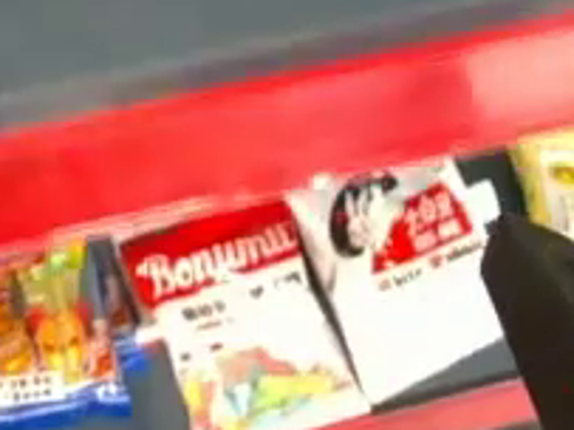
Q: I need to know which is nearer the camera, the point at 549,298 or the point at 479,403.
A: the point at 549,298
Q: I need to know which is nearer the camera, the point at 97,125 or the point at 547,94.
A: the point at 97,125
Q: I need to know which is nearer the camera, the point at 564,24 or the point at 402,425.
A: the point at 564,24
Q: In this picture, how far from the camera is the point at 241,377?
A: 63.1 cm
